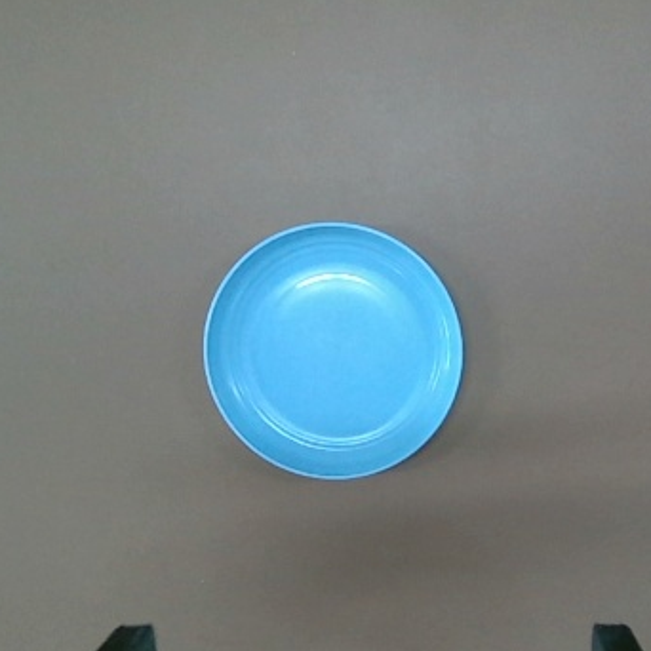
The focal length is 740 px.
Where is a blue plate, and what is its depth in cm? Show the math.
Position in the image: (334, 339)
Opposite edges: (206, 351), (461, 351)
Span in pixels = 461 - 206 = 255 px
Physical span ≈ 19.6 cm
Distance = focal length · physical span / span in pixels = 740 · 19.6 / 255 = 56.9 cm
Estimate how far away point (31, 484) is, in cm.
60.7
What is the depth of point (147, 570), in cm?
61.6
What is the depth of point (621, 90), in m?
0.561
